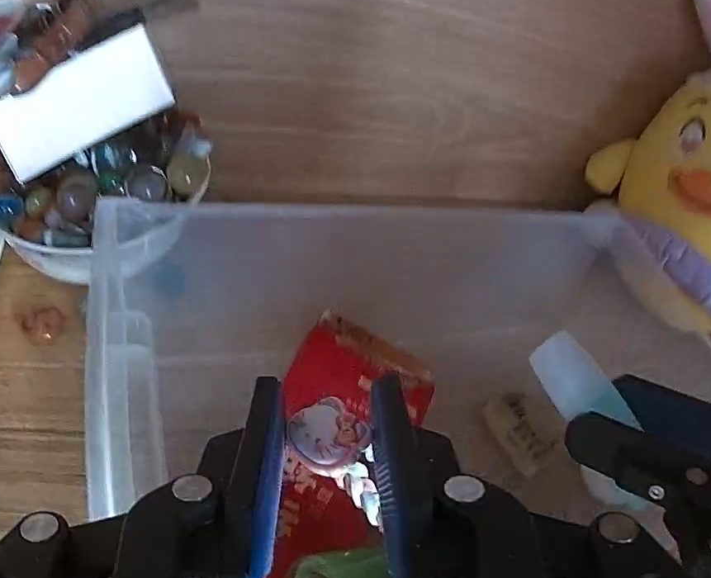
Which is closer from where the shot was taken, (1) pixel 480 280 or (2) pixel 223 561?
(2) pixel 223 561

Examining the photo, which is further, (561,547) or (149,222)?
(149,222)

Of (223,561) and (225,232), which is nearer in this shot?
(223,561)

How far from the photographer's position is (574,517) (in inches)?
8.07

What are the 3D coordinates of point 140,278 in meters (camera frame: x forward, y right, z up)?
(0.185, -0.083, 0.004)

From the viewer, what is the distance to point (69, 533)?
2.64 inches

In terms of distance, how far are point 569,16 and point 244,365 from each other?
0.898ft

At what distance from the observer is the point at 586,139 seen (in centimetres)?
34.4

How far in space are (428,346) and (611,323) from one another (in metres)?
0.108

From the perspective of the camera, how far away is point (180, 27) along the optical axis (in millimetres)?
214

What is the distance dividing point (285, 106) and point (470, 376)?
0.174 metres

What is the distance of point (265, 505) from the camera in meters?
0.081

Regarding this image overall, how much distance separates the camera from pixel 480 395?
0.790 ft

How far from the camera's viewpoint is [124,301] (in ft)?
0.614

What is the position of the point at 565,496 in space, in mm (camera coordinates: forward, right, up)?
(212, 100, -98)

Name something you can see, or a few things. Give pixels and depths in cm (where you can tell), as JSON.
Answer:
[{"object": "clear plastic bin", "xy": [330, 218]}, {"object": "cartoon charm", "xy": [329, 433], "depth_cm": 12.7}]

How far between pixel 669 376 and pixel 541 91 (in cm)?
19.6

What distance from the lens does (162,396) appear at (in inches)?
7.66
